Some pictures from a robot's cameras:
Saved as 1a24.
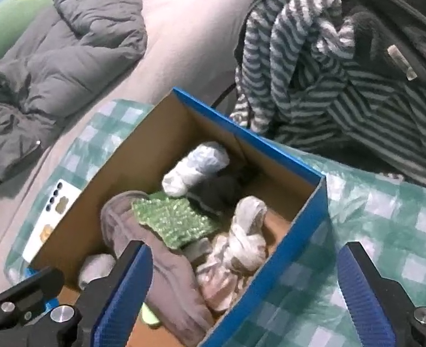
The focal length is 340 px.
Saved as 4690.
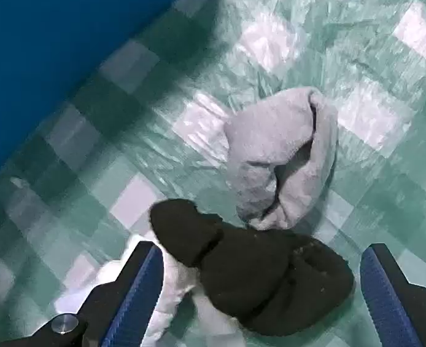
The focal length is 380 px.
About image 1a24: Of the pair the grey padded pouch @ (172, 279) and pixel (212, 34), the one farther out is pixel (212, 34).
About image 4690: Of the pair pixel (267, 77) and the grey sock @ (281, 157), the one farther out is pixel (267, 77).
